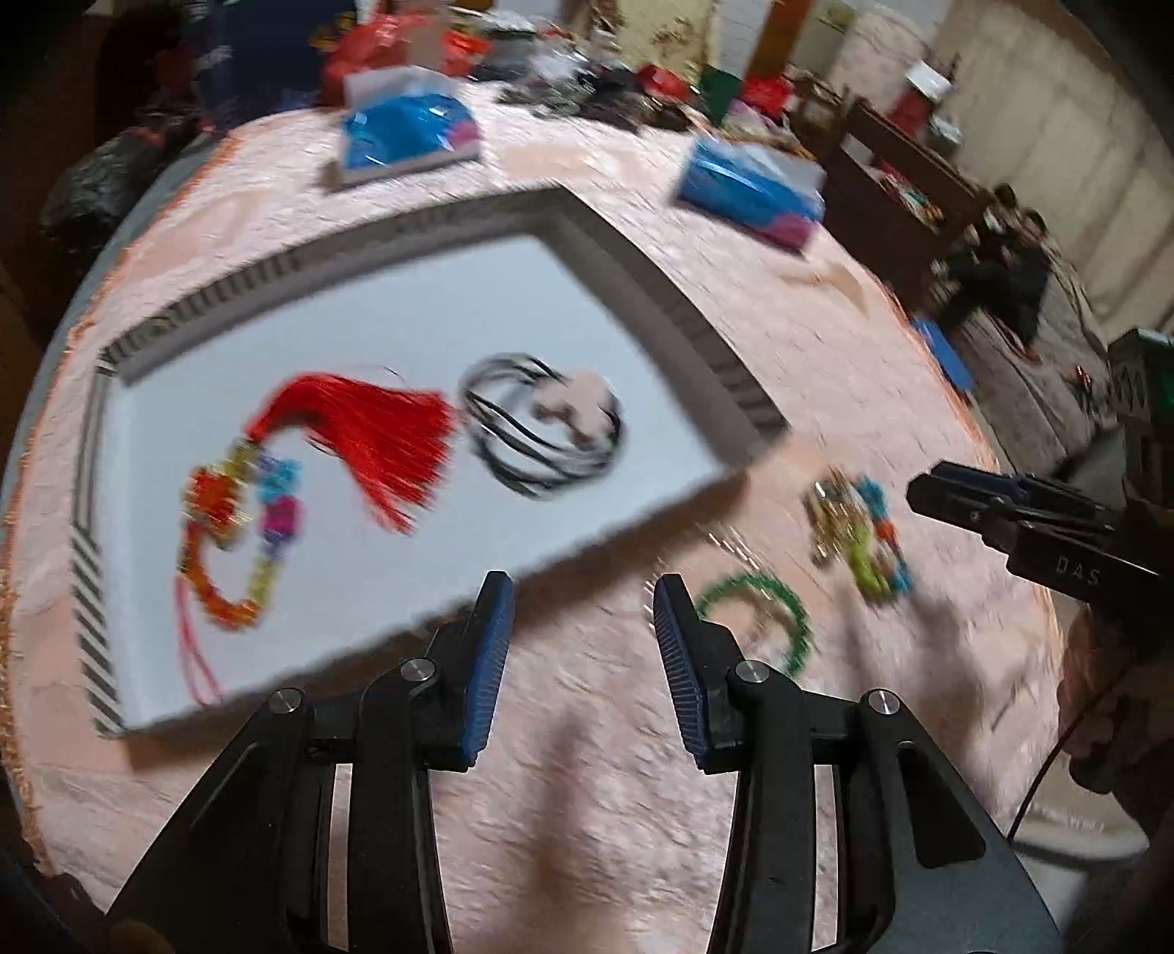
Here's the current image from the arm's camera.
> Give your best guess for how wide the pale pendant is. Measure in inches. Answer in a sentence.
The width across the pale pendant works out to 2.8 inches.
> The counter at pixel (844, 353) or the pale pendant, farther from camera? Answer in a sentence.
Measured from the camera, the farther of the counter and the pale pendant is the counter.
